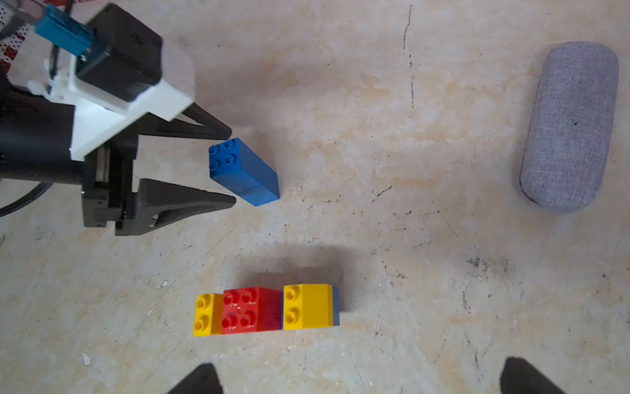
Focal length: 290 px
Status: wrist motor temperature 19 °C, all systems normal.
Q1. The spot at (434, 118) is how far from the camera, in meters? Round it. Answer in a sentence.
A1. The camera is separated from the spot at (434, 118) by 0.32 metres.

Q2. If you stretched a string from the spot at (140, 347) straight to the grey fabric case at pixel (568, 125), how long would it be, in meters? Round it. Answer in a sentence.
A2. A string stretched from the spot at (140, 347) to the grey fabric case at pixel (568, 125) would measure 0.48 metres.

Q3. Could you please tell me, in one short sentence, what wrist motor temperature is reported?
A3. The reported wrist motor temperature is 19 °C.

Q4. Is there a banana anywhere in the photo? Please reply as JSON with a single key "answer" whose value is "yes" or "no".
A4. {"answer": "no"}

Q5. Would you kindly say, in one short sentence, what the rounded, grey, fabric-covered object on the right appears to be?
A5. It appears to be a grey fabric-covered case.

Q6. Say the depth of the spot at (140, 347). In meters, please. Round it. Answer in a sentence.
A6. The range from the camera to the spot at (140, 347) is 0.35 metres.

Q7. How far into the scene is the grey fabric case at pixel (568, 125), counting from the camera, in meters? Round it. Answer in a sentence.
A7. Along the camera's viewing axis, the grey fabric case at pixel (568, 125) is 0.23 metres out.

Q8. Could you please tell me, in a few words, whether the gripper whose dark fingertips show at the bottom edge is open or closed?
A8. It is open.

